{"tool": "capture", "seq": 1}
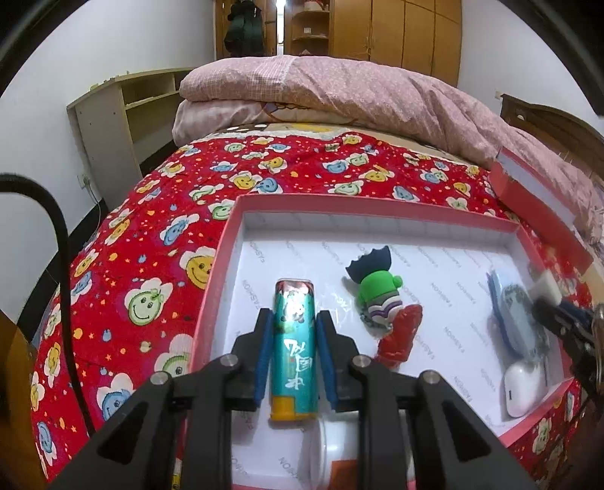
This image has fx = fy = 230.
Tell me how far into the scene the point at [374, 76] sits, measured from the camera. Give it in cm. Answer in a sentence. Seen from the camera, the point at [374, 76] lies at a depth of 47.0 cm.
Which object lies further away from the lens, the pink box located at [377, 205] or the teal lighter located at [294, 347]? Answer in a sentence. Checking the pink box located at [377, 205] against the teal lighter located at [294, 347], the farther from the camera turns out to be the pink box.
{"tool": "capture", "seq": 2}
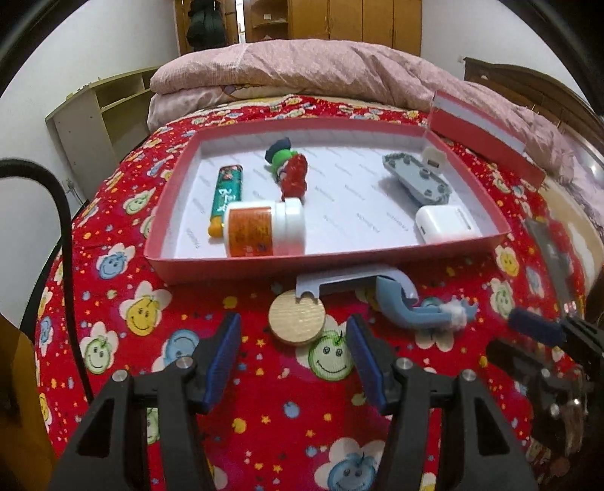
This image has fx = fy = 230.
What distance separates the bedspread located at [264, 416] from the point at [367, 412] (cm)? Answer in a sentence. Going straight from the bedspread located at [264, 416] to the point at [367, 412] covers 5.5 cm.
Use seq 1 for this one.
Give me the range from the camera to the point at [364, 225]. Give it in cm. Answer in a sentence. The distance from the camera to the point at [364, 225] is 16.7 cm.
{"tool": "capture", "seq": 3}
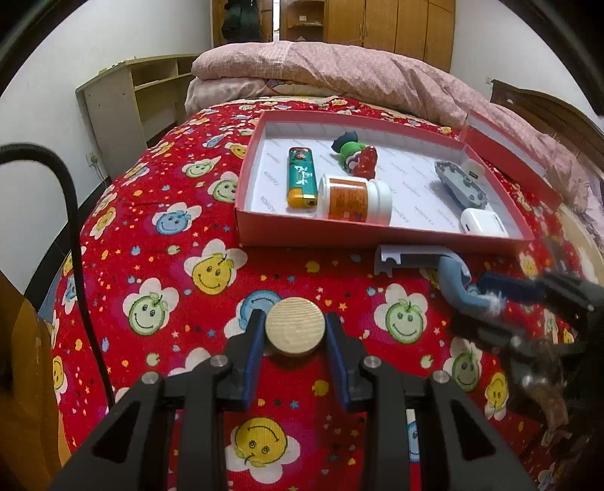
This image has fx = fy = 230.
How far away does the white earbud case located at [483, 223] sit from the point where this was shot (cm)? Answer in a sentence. In camera coordinates, the white earbud case located at [483, 223] has a depth of 15.3 cm.
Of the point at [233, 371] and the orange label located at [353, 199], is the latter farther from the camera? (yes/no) yes
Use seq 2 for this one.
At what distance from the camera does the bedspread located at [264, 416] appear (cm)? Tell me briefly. The depth of the bedspread located at [264, 416] is 10.1 cm.
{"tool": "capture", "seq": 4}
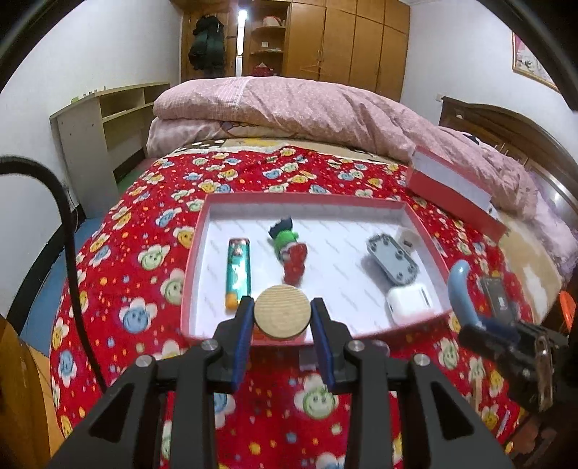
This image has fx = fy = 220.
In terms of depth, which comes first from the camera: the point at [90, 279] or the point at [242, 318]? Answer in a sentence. Of the point at [90, 279] and the point at [242, 318], the one in front from the camera's view is the point at [242, 318].
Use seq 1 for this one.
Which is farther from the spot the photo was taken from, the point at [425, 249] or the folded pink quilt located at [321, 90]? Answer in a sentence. Depth comparison of the point at [425, 249] and the folded pink quilt located at [321, 90]: the farther is the folded pink quilt located at [321, 90].
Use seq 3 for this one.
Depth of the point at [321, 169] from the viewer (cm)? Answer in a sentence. The distance from the camera to the point at [321, 169] is 20.5 cm.
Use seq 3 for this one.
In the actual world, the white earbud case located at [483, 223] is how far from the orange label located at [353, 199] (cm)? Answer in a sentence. The white earbud case located at [483, 223] and the orange label located at [353, 199] are 13.8 cm apart.
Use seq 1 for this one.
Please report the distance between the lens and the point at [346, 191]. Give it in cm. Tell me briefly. The point at [346, 191] sits 22.5 cm from the camera.
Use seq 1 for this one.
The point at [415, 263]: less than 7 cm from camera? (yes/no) no
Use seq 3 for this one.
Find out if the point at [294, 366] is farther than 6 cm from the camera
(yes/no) yes
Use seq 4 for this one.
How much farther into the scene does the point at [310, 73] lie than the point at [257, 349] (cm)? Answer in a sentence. The difference in camera distance, the point at [310, 73] minus the point at [257, 349], is 187.2 cm.
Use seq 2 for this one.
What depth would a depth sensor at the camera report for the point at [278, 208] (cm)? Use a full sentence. The distance between the camera and the point at [278, 208] comes out to 12.2 cm.
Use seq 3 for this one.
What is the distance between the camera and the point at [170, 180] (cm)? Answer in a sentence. The distance from the camera to the point at [170, 180] is 19.5 cm.
